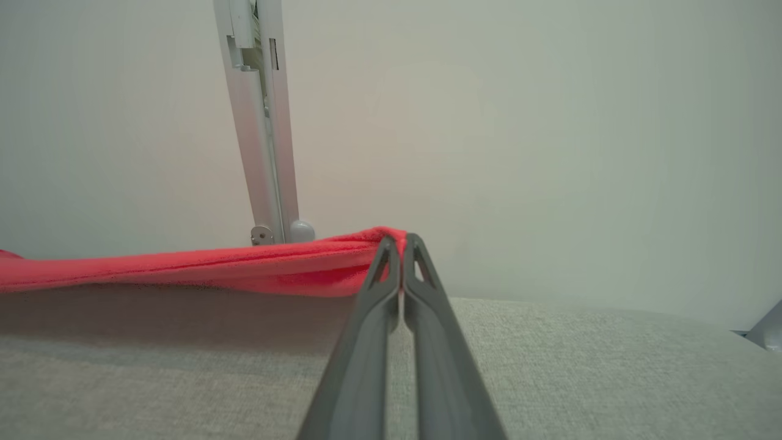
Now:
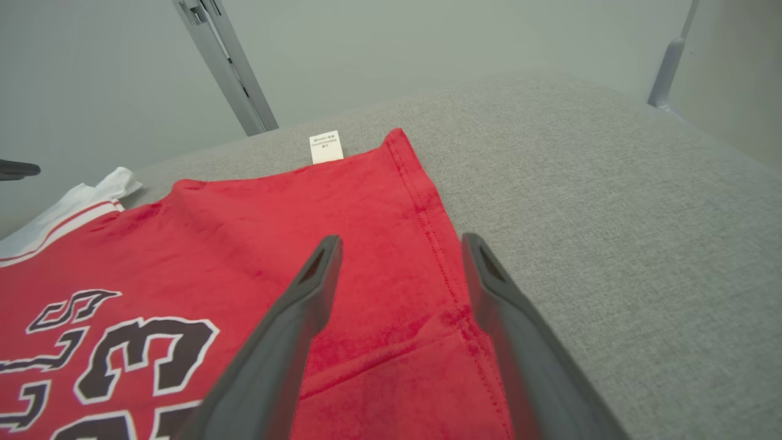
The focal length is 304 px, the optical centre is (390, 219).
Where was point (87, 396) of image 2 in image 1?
out of view
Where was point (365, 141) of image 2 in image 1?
out of view
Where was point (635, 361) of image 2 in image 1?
out of view
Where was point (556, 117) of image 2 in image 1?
out of view
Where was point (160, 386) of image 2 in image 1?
out of view
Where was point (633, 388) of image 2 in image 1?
out of view
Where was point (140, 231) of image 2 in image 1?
out of view
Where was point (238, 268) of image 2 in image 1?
out of view
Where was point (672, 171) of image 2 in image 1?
out of view
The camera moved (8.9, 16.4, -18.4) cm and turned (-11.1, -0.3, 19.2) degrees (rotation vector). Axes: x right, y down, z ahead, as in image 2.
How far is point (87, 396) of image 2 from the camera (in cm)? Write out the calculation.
Match in image 1: out of view, so can't triangulate
Estimated depth ≈ 14.7 cm
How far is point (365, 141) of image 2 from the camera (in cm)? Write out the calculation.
Match in image 1: out of view, so can't triangulate
Estimated depth ≈ 29.4 cm
